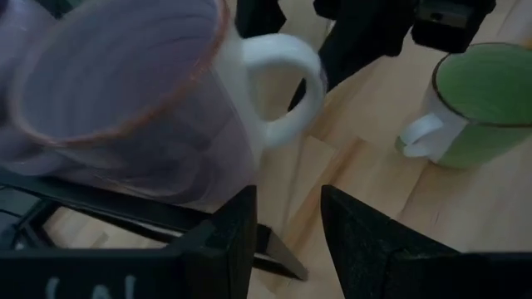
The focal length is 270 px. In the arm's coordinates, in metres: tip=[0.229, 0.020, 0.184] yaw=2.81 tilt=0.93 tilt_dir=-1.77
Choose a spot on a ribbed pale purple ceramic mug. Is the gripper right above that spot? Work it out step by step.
Ribbed pale purple ceramic mug: pixel (141, 41)
Spot straight below the gripper: (311, 272)
Gap right in the picture ≈ -0.059 m
Gap up in the picture ≈ 0.062 m
Picture right, in the arm's axes = (cos(yaw), sin(yaw)) = (cos(2.81), sin(2.81)) = (-0.946, 0.326)
Picture up, in the arm's axes = (-sin(yaw), cos(yaw)) = (-0.326, -0.946)
Move = gap right × picture right + gap up × picture up = -0.059 × (-0.946, 0.326) + 0.062 × (-0.326, -0.946) = (0.036, -0.078) m
Target = tip + move = (0.229, 0.020) + (0.036, -0.078) = (0.265, -0.058) m
Distance to move = √(0.036² + (-0.078)²) = 0.086 m
Lined up (within 0.02 m)? 0.086 ≥ 0.02, so no
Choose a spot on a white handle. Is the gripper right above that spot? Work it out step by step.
White handle: pixel (429, 124)
Spot straight below the gripper: (311, 272)
Gap right in the picture ≈ 0.110 m
Gap up in the picture ≈ 0.097 m
Picture right, in the arm's axes = (cos(yaw), sin(yaw)) = (cos(2.81), sin(2.81)) = (-0.946, 0.326)
Picture up, in the arm's axes = (-sin(yaw), cos(yaw)) = (-0.326, -0.946)
Move = gap right × picture right + gap up × picture up = 0.110 × (-0.946, 0.326) + 0.097 × (-0.326, -0.946) = (-0.136, -0.056) m
Target = tip + move = (0.229, 0.020) + (-0.136, -0.056) = (0.093, -0.036) m
Distance to move = √((-0.136)² + (-0.056)²) = 0.147 m
Lined up (within 0.02 m)? 0.147 ≥ 0.02, so no
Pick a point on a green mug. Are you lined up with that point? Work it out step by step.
Green mug: pixel (475, 123)
Spot straight below the gripper: (311, 272)
Gap right in the picture ≈ 0.133 m
Gap up in the picture ≈ 0.082 m
Picture right, in the arm's axes = (cos(yaw), sin(yaw)) = (cos(2.81), sin(2.81)) = (-0.946, 0.326)
Picture up, in the arm's axes = (-sin(yaw), cos(yaw)) = (-0.326, -0.946)
Move = gap right × picture right + gap up × picture up = 0.133 × (-0.946, 0.326) + 0.082 × (-0.326, -0.946) = (-0.153, -0.034) m
Target = tip + move = (0.229, 0.020) + (-0.153, -0.034) = (0.076, -0.014) m
Distance to move = √((-0.153)² + (-0.034)²) = 0.157 m
Lined up (within 0.02 m)? 0.157 ≥ 0.02, so no
